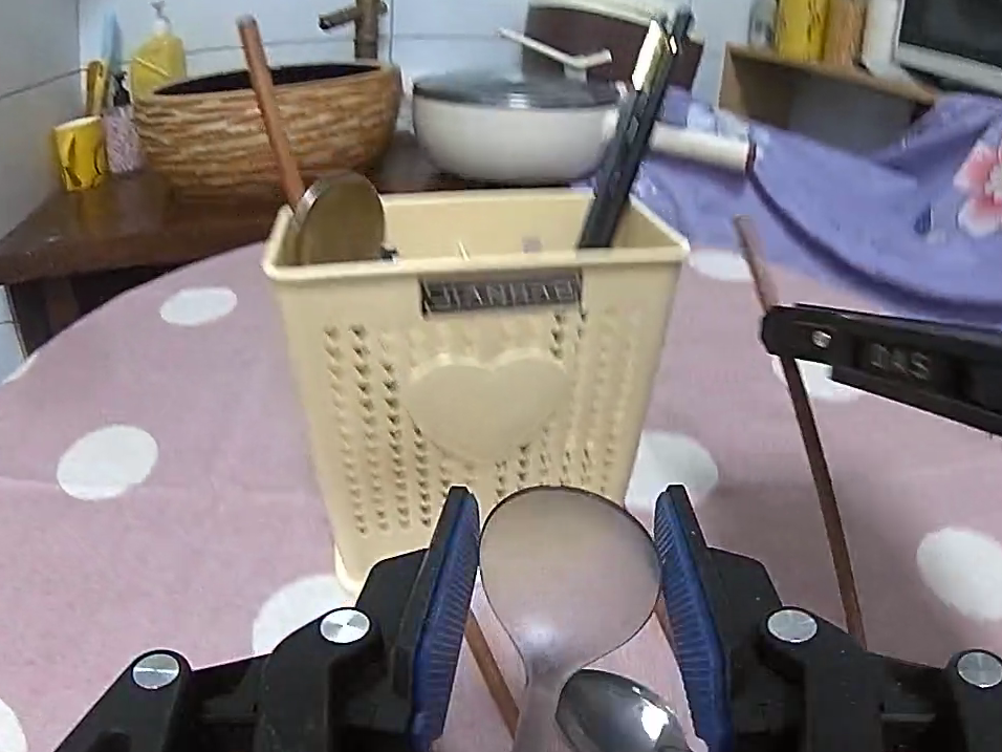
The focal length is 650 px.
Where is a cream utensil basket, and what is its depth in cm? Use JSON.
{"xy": [492, 358], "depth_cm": 21.8}
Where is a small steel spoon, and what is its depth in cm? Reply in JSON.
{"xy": [619, 727], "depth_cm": 20.6}
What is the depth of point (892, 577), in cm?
28.2
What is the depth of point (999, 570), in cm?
28.0
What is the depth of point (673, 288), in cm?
22.4
